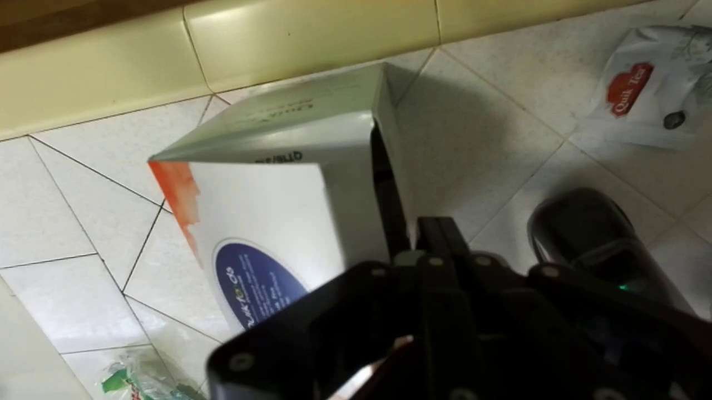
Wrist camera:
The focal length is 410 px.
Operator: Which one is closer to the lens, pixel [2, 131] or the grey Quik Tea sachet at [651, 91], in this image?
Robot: grey Quik Tea sachet at [651, 91]
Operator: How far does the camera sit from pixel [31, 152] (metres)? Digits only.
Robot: 0.313
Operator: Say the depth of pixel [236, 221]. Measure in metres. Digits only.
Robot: 0.157
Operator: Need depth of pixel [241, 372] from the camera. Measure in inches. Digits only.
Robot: 3.3
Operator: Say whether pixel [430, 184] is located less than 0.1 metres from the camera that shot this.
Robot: nope
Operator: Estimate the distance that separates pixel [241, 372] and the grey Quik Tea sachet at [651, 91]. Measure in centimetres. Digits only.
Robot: 28.3
